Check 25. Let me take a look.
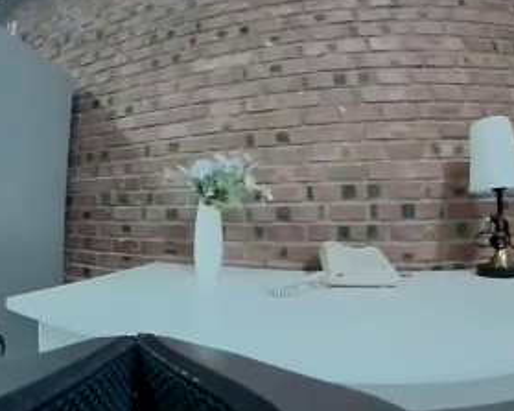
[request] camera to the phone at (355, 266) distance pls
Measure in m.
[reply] 0.674
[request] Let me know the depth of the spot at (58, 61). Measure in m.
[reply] 0.998
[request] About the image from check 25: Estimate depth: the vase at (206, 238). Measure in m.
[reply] 0.716
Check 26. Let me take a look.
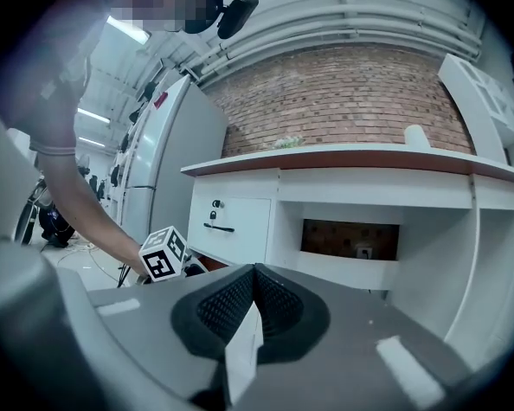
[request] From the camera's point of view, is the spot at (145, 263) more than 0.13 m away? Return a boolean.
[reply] true
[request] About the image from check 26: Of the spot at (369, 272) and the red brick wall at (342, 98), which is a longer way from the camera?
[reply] red brick wall at (342, 98)
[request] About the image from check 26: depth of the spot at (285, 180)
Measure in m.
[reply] 0.307
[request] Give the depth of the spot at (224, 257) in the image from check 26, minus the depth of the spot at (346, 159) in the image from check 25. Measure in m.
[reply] -0.531
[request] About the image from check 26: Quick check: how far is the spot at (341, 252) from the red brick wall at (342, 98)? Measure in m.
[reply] 1.087
